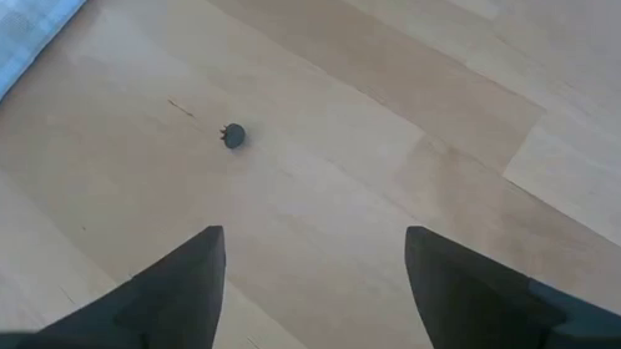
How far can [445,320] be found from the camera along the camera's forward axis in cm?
8.7

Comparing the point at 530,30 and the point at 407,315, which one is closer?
the point at 407,315

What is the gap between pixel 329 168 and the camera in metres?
0.246

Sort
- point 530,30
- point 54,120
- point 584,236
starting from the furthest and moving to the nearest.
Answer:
point 54,120 > point 530,30 > point 584,236

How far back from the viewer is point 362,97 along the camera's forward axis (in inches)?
10.01

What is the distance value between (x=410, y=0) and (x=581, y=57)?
0.105 meters

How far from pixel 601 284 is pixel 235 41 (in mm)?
259

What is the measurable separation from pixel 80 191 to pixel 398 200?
0.213 metres

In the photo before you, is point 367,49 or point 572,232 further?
point 367,49

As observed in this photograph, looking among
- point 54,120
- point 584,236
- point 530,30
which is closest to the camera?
point 584,236

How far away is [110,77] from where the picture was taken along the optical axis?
0.949 ft

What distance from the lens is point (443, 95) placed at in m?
0.246

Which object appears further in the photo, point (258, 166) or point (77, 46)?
point (77, 46)

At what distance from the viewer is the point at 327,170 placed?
0.246 metres

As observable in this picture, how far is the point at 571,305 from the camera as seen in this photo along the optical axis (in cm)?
6.6

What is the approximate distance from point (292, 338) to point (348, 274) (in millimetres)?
48

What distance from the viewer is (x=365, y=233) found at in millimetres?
233

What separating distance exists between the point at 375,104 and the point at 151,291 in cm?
20.7

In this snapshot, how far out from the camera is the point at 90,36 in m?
0.302

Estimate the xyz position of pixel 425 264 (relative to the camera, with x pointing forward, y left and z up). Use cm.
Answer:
(9.6, -2.7, -2.1)

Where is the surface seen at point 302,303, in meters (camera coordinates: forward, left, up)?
(0.229, 0.005, -0.074)

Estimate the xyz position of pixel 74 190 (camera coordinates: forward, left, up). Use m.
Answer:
(0.271, 0.165, -0.011)

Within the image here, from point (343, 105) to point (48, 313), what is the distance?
0.770 ft
